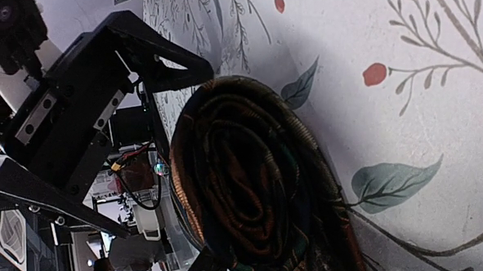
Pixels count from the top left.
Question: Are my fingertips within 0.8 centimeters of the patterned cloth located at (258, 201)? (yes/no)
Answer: No

